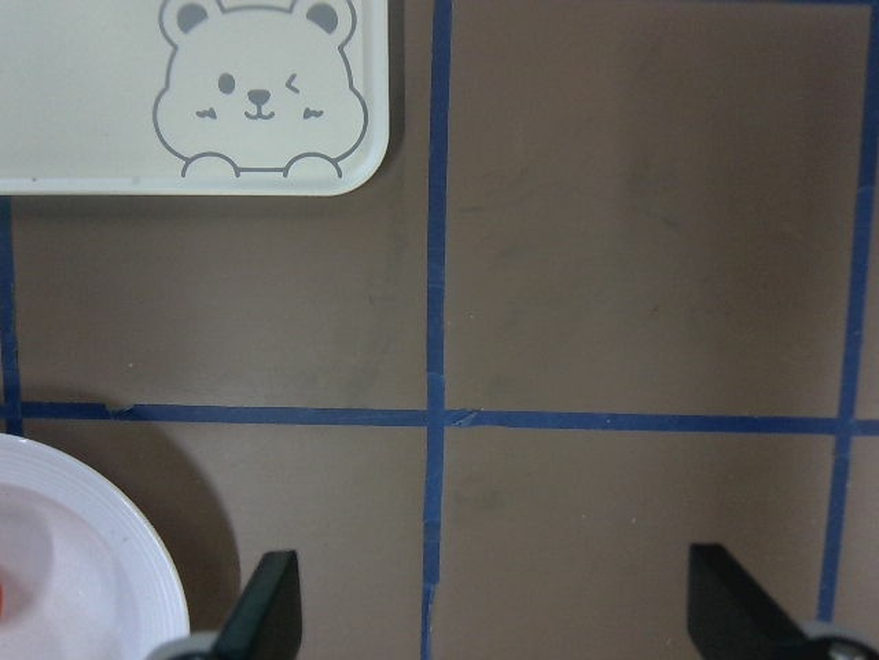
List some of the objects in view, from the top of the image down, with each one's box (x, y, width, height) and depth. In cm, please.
white bear tray: [0, 0, 389, 195], 34.6 cm
white plate: [0, 434, 188, 226], 37.6 cm

